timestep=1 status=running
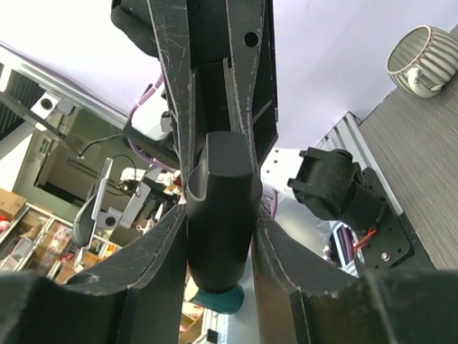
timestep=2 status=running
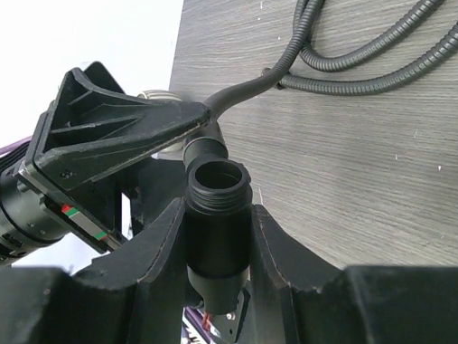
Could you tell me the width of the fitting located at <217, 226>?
approximately 1.9 cm

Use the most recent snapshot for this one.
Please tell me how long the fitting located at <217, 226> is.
approximately 6.3 cm

